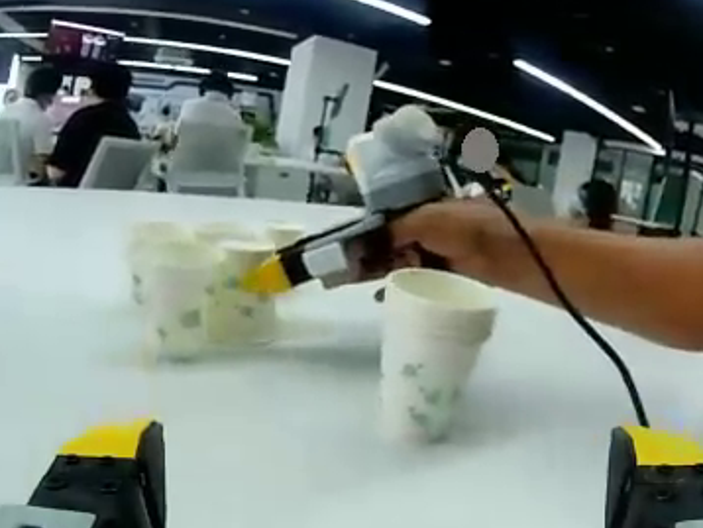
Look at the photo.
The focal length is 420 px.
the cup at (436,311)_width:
6 cm
